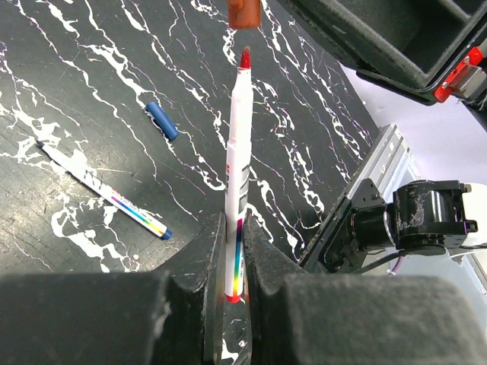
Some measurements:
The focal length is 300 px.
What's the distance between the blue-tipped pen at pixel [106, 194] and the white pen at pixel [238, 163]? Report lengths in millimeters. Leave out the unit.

174

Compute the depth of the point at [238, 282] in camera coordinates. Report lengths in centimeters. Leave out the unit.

15.2

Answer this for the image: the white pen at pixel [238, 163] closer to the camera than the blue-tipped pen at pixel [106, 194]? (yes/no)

yes

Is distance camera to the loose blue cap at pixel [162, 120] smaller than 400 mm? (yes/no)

yes

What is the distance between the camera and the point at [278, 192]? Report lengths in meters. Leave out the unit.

0.385

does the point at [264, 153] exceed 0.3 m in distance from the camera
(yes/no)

yes

